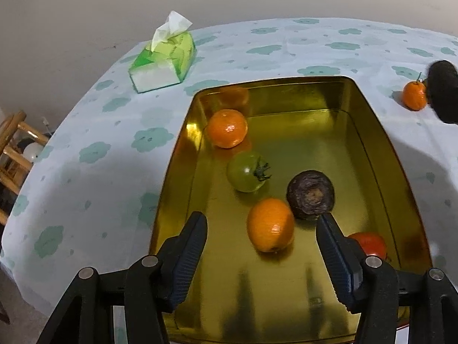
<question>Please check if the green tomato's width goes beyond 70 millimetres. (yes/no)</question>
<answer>No</answer>
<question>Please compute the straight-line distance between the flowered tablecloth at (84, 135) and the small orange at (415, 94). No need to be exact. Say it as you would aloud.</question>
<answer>Five hundred twelve millimetres</answer>
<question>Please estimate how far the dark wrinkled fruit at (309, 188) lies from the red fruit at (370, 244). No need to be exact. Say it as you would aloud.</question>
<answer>Sixty-four millimetres</answer>
